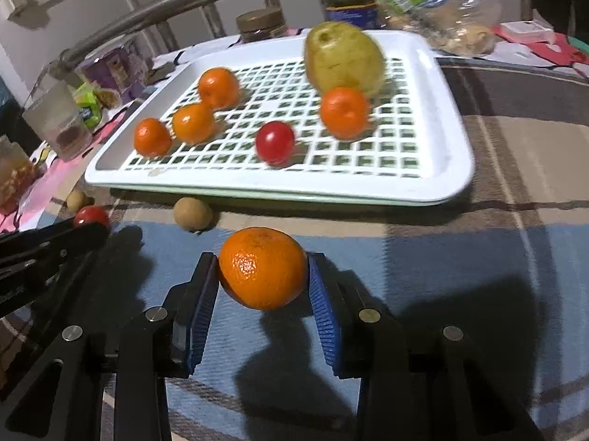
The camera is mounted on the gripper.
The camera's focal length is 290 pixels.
The true width of the round orange mandarin @ <263, 269> is 1.4 inches.
From the viewpoint of this photo, the checked blanket @ <496, 272> is 4.4 inches away.
Judging by eye, the round orange mandarin @ <263, 269> is 4.2 inches from the camera.
